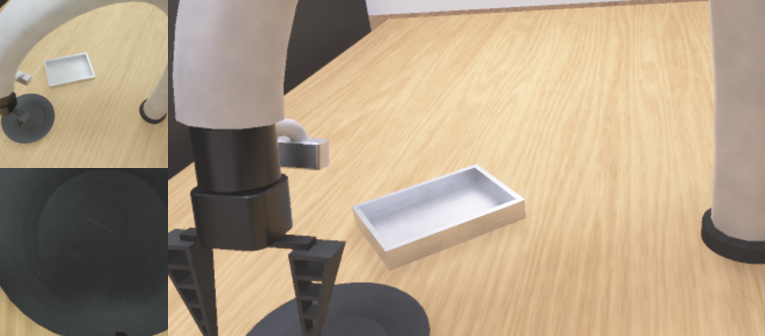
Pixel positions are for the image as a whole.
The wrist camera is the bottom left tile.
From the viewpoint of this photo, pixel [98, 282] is 17.6 cm away.
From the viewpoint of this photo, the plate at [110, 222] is 15.9 cm away.
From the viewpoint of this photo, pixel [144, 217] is 15.7 cm away.
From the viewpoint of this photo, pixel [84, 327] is 18.0 cm away.
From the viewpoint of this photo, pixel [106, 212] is 15.6 cm away.
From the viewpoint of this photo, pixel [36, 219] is 15.7 cm away.
